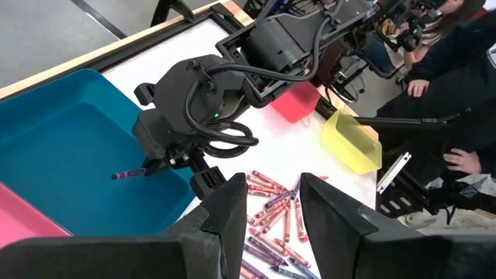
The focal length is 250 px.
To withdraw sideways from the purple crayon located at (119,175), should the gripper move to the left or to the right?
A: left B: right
B
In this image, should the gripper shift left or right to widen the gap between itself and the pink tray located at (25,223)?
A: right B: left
A
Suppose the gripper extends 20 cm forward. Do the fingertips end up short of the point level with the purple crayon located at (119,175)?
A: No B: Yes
B
